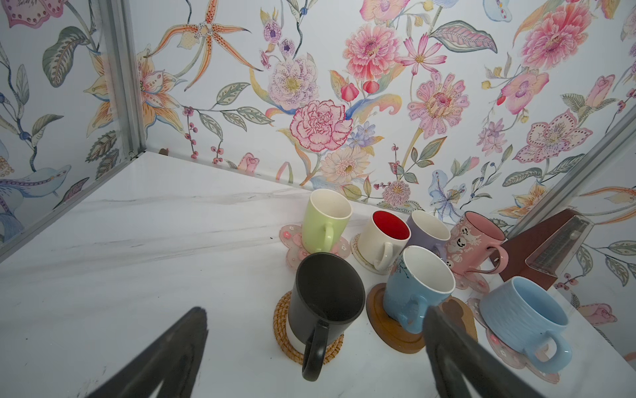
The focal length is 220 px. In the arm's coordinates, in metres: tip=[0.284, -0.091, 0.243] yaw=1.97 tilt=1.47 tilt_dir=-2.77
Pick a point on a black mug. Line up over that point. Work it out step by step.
Black mug: pixel (328, 292)
Spot straight below the gripper: below the image
Error right in the image: about 0.075 m
Error up in the image: about 0.146 m
Image right, in the arm's axes = (cos(yaw), sin(yaw)) = (cos(1.97), sin(1.97)) = (-0.389, 0.921)
Image up, in the arm's axes = (-sin(yaw), cos(yaw)) = (-0.921, -0.389)
Move = error right * image right + error up * image up = 0.075 * (-0.389, 0.921) + 0.146 * (-0.921, -0.389) = (-0.164, 0.012) m
New position = tip + move = (0.284, -0.091) + (-0.164, 0.012) = (0.120, -0.079) m
Length of the move = sqrt((-0.164)^2 + 0.012^2) = 0.164 m
Lined up already (within 0.02 m)? 0.164 >= 0.02, so no
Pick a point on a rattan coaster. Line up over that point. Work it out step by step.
Rattan coaster: pixel (281, 310)
Spot straight below the gripper: below the image
Error right in the image: about 0.019 m
Error up in the image: about 0.144 m
Image right, in the arm's axes = (cos(yaw), sin(yaw)) = (cos(1.97), sin(1.97)) = (-0.389, 0.921)
Image up, in the arm's axes = (-sin(yaw), cos(yaw)) = (-0.921, -0.389)
Move = error right * image right + error up * image up = 0.019 * (-0.389, 0.921) + 0.144 * (-0.921, -0.389) = (-0.140, -0.039) m
New position = tip + move = (0.284, -0.091) + (-0.140, -0.039) = (0.144, -0.130) m
Length of the move = sqrt((-0.140)^2 + (-0.039)^2) = 0.145 m
Lined up already (within 0.02 m)? 0.145 >= 0.02, so no
